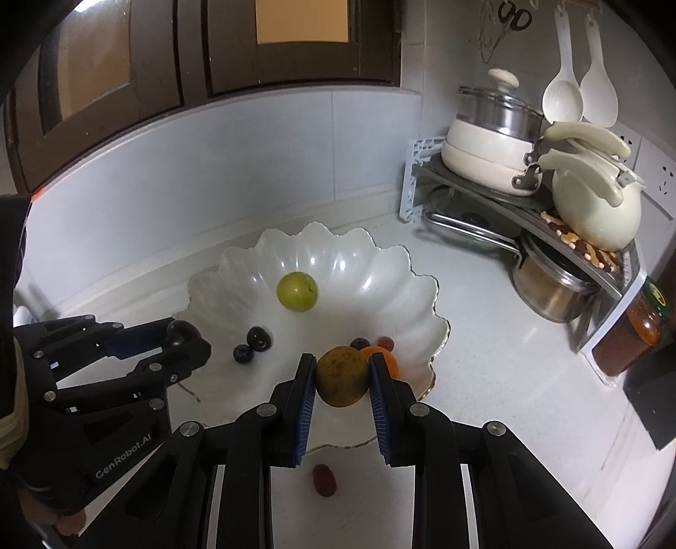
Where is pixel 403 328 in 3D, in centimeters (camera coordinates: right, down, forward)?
(6.7, 4.2, 27.9)

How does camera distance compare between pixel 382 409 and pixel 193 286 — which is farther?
pixel 193 286

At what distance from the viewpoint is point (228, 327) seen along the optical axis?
289 mm

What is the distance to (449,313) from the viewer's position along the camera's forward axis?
32.5 centimetres

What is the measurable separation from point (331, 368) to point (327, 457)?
158 mm

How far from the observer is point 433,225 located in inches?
18.82

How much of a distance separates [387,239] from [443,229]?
0.407ft

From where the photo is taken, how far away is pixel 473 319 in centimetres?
31.5

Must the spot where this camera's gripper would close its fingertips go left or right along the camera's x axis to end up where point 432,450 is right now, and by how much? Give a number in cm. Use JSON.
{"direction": "right", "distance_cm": 2.2}

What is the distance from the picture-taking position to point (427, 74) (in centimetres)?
33.5

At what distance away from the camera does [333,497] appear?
176 mm

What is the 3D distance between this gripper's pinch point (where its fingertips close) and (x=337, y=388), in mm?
27

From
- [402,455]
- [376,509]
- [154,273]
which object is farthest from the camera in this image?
[154,273]

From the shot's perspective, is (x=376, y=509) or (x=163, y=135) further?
(x=163, y=135)

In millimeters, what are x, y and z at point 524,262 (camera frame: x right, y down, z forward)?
(275, -42, 321)

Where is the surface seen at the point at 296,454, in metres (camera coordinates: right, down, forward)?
(-0.013, 0.047, 0.063)

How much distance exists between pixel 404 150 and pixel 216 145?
0.334 metres

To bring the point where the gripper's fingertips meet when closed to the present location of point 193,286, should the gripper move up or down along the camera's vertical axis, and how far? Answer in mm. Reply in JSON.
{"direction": "up", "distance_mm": 41}

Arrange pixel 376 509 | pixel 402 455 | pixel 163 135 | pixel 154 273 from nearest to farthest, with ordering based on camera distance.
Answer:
1. pixel 402 455
2. pixel 376 509
3. pixel 163 135
4. pixel 154 273

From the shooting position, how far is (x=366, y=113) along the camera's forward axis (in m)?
0.354

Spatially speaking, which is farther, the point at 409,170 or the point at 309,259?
the point at 409,170

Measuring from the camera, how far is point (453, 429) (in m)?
0.063

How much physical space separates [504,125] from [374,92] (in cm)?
21.1

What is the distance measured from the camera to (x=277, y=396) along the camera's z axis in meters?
0.083

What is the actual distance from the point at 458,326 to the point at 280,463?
0.977ft

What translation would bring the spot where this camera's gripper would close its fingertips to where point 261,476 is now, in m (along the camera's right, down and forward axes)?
(-0.020, 0.008, -0.081)

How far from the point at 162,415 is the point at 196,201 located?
335mm
